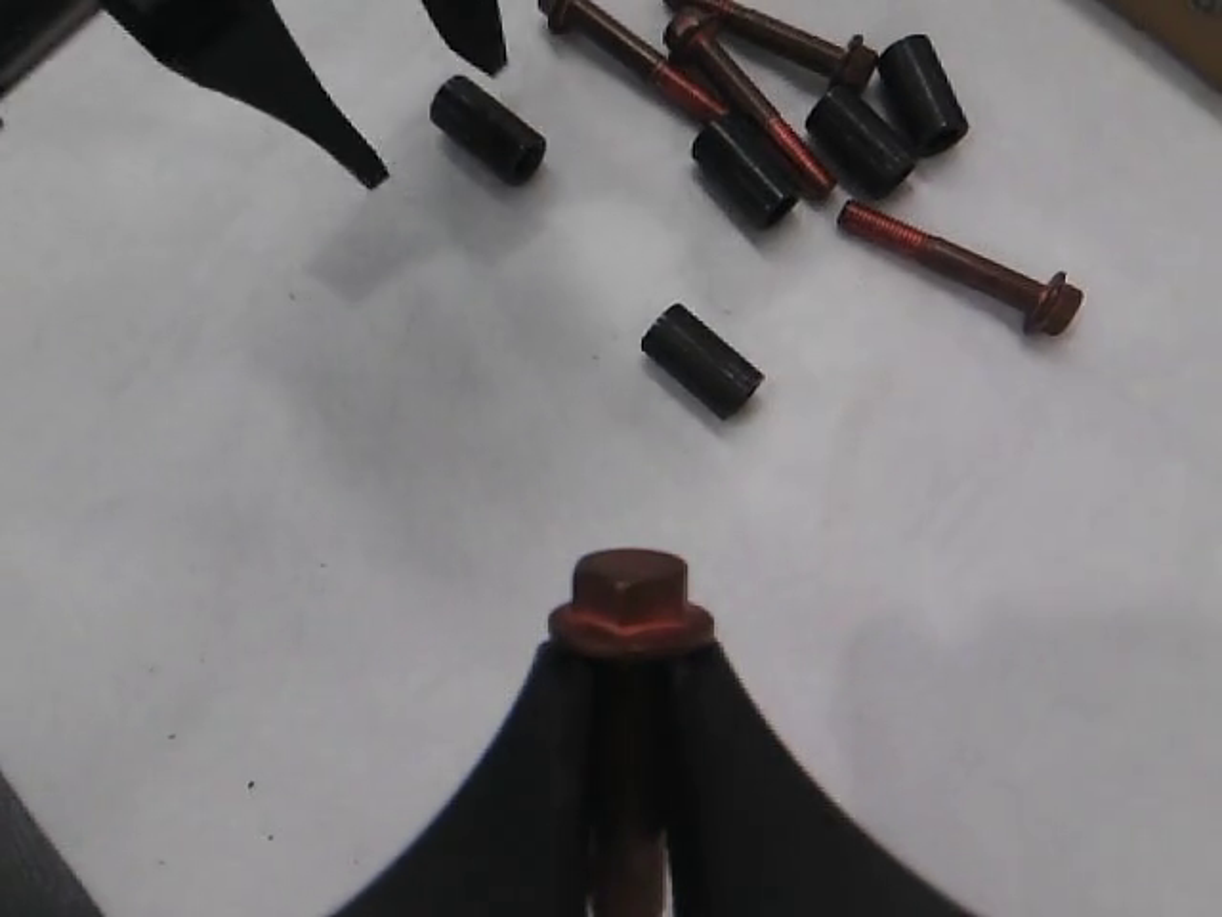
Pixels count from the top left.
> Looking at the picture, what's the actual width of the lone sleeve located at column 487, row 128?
17 millimetres
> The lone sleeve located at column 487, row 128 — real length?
37 millimetres
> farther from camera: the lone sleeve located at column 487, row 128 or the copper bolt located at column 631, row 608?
The lone sleeve
